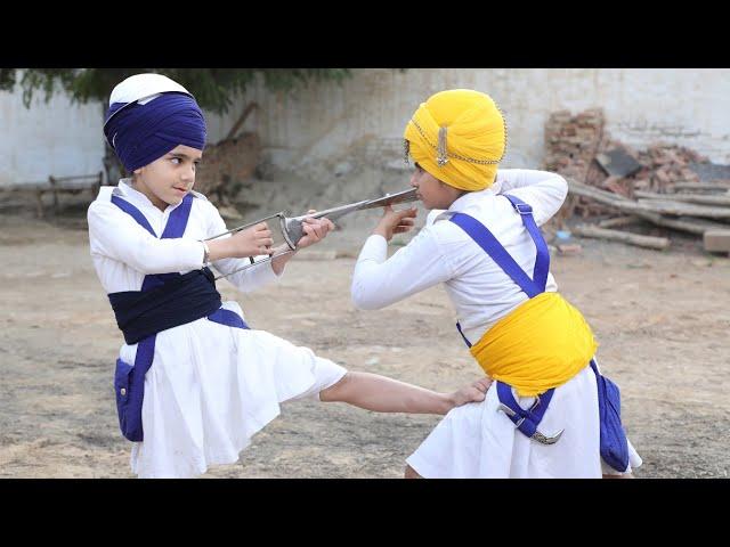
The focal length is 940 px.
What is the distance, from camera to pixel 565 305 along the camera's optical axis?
116 inches

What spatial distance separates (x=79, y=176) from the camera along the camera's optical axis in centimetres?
1700

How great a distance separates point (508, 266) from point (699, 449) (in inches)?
94.6

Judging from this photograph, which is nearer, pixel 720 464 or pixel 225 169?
pixel 720 464

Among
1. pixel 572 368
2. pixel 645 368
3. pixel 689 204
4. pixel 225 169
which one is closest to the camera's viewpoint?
pixel 572 368

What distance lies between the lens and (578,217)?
1272cm

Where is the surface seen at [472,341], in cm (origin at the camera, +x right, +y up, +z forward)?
(34, -22, 299)

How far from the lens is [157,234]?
314 centimetres

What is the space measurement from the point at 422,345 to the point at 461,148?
4253 mm

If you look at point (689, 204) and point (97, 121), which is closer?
point (689, 204)

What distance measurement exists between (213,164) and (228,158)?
1.30 ft

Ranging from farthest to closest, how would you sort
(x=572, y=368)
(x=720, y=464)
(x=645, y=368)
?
(x=645, y=368), (x=720, y=464), (x=572, y=368)

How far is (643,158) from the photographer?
13188mm

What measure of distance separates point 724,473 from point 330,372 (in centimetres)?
215

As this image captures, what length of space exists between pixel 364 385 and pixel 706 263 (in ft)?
26.3

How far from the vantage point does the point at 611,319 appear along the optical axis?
789 cm

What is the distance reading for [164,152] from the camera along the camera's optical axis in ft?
10.2

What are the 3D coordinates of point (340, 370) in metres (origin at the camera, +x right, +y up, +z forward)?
(-0.09, -0.35, 3.38)

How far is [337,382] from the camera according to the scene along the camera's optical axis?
3.38 m

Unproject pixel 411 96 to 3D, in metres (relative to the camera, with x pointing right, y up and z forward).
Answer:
(0.73, 2.81, 14.92)

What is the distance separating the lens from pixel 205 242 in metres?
3.09

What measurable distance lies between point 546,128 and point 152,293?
11.5 meters

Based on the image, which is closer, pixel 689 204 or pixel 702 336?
pixel 702 336
